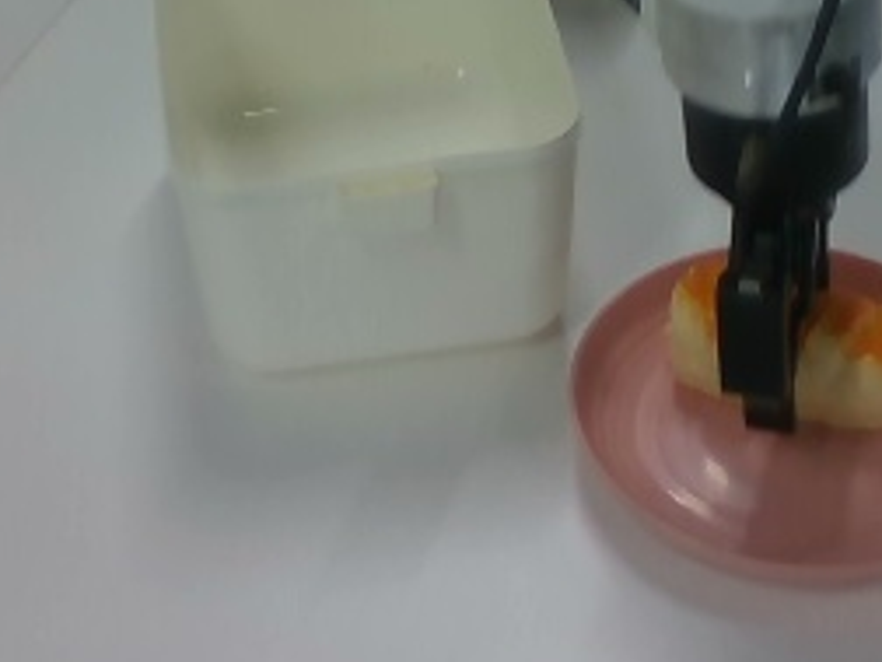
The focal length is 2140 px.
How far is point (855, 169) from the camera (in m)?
0.847
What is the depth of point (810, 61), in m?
0.792
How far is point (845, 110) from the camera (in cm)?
82.4
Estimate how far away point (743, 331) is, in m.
0.847
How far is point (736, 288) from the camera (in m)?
0.836
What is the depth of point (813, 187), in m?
0.838
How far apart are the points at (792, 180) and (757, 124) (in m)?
0.026
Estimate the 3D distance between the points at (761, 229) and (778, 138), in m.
0.049
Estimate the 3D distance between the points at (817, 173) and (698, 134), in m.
0.048
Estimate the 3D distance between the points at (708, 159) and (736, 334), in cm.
7.0
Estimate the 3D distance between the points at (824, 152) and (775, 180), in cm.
2.2
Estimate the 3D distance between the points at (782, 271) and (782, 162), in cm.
5.6
